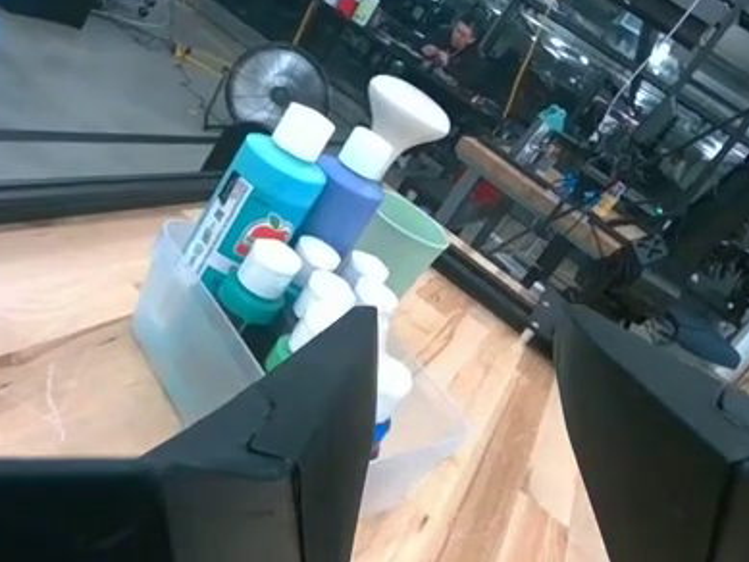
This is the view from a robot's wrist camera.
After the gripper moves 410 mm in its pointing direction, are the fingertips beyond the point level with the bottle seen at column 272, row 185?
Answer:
Yep
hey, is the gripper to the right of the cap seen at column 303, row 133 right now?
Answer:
Yep
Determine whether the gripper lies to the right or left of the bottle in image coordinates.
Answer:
right
